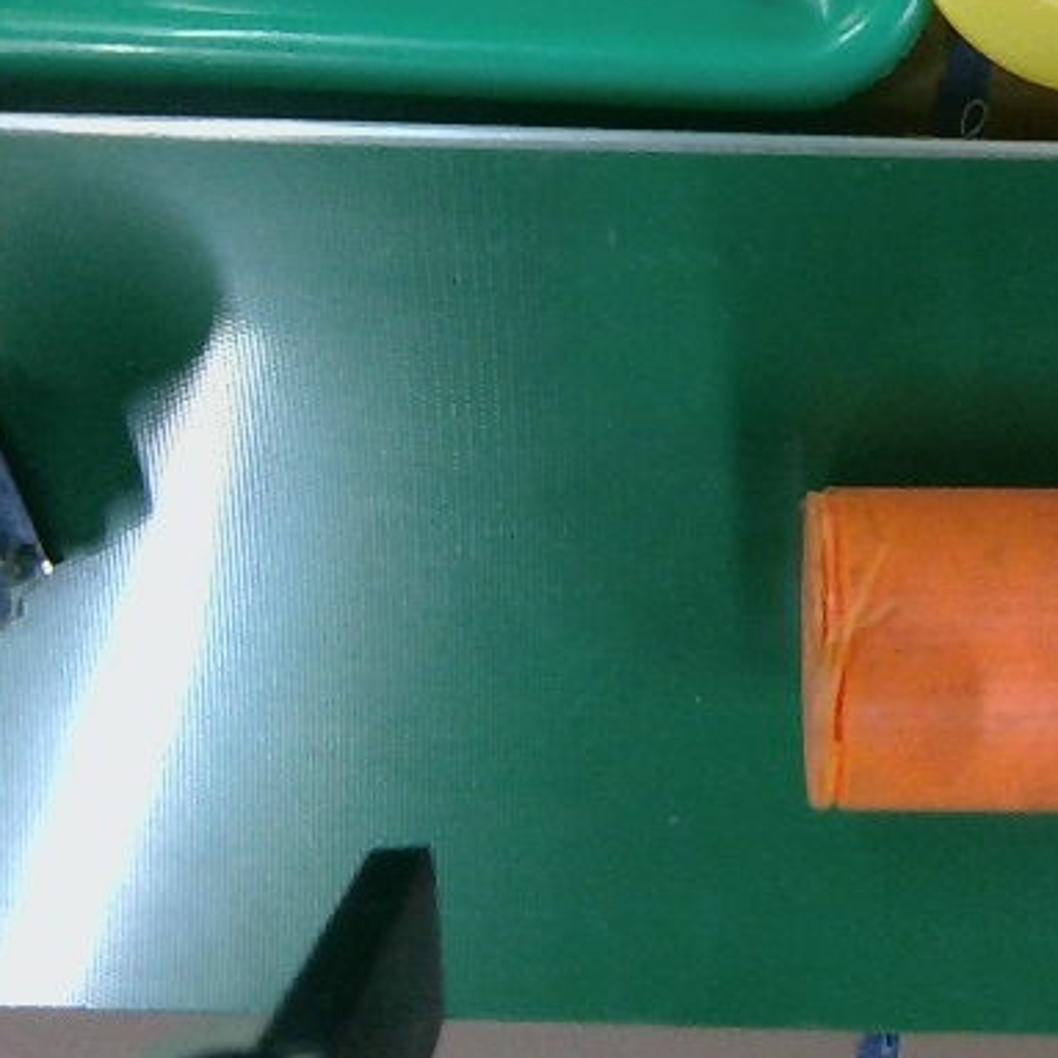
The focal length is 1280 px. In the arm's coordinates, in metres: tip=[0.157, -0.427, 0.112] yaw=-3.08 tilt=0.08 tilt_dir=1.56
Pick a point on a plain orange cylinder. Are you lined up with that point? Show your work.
Plain orange cylinder: at (1023, 647)
Spot straight below the gripper: (810, 803)
Error right in the picture ≈ 0.028 m
Error up in the picture ≈ 0.022 m
Picture right, in the arm's axes = (cos(yaw), sin(yaw)) = (cos(-3.08), sin(-3.08)) = (-0.998, -0.062)
Picture up, in the arm's axes = (-sin(yaw), cos(yaw)) = (0.062, -0.998)
Move = error right · picture right + error up · picture up = 0.028 · (-0.998, -0.062) + 0.022 · (0.062, -0.998) = (-0.027, -0.024) m
Goal = tip + move = (0.157, -0.427) + (-0.027, -0.024) = (0.130, -0.451) m
Length of the move = √((-0.027)² + (-0.024)²) = 0.036 m
Lined up (within 0.02 m)? 0.036 ≥ 0.02, so no
